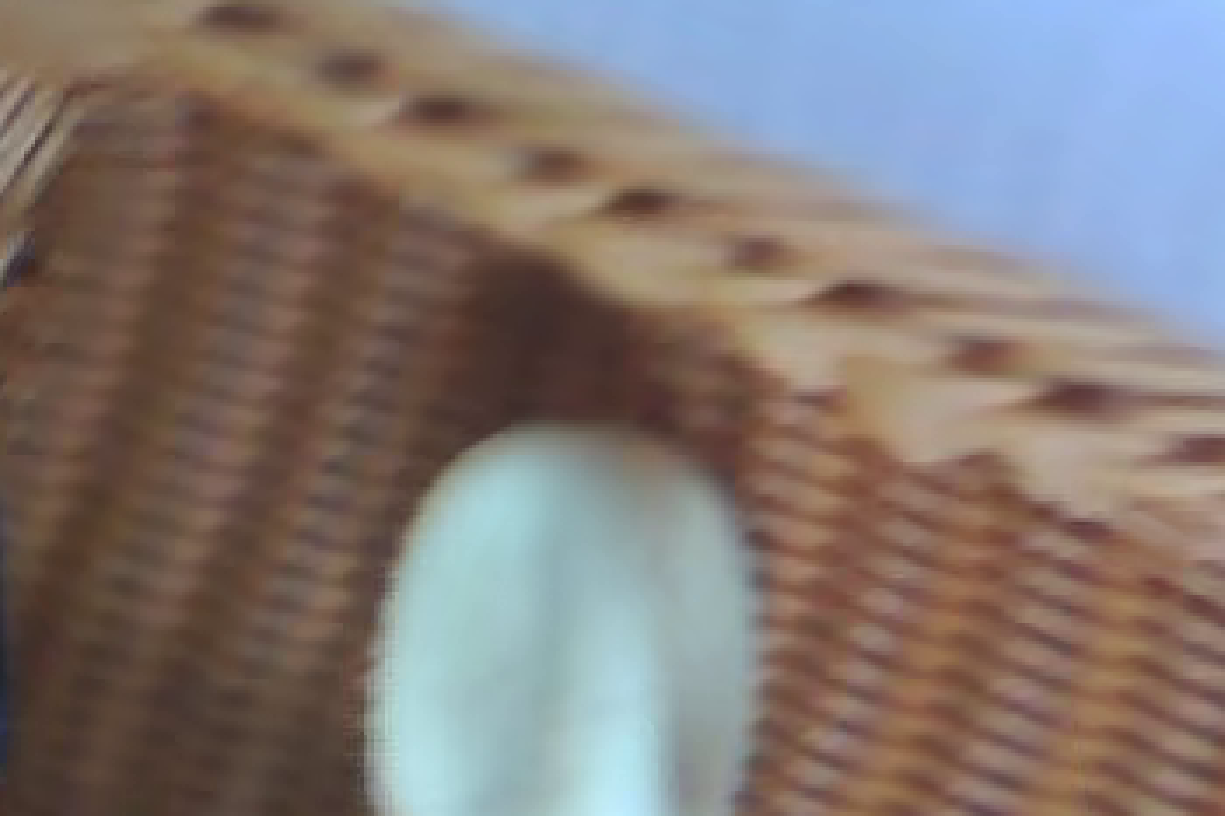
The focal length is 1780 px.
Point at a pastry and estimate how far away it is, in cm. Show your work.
Location: (561, 667)
Opposite edges: (369, 675), (757, 675)
Size in pixels = 757 − 369 = 388 px
True size ≈ 5.7 cm
Depth = focal length × true size / size in pixels = 1780 × 5.7 / 388 = 26.1 cm
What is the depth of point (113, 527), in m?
0.27
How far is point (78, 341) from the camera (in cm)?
27.1
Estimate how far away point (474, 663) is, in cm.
25.2
